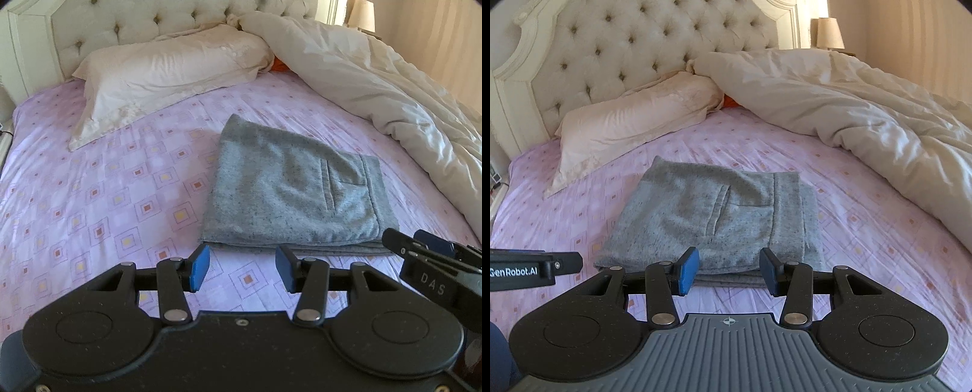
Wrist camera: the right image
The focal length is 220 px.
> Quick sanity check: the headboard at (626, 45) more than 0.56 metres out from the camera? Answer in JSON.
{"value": true}
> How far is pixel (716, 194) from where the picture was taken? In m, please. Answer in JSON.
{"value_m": 0.329}
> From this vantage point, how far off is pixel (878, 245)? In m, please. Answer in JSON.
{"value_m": 0.265}
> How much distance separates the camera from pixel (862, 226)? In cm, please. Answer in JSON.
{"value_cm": 29.7}
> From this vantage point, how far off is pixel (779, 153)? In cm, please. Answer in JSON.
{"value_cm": 46.9}
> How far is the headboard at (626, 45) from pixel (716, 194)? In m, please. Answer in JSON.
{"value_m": 0.878}
